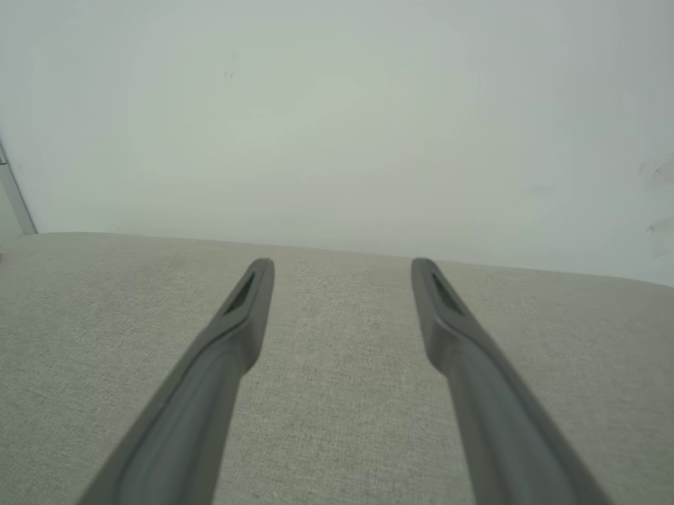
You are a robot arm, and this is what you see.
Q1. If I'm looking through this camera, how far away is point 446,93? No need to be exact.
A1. 547 millimetres

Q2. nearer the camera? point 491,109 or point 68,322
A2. point 68,322

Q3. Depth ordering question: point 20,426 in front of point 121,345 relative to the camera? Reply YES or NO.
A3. YES

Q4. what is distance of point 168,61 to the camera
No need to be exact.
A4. 630 millimetres

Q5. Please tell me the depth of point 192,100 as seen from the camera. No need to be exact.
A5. 649 millimetres

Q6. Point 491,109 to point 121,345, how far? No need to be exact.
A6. 594 millimetres

